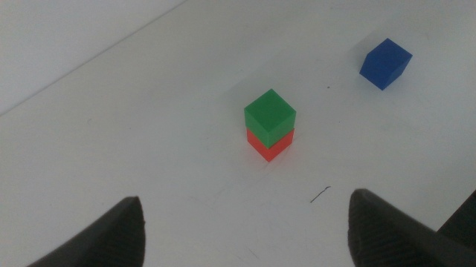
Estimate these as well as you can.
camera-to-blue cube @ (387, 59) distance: 514 mm
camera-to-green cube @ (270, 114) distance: 427 mm
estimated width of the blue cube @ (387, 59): 59 mm
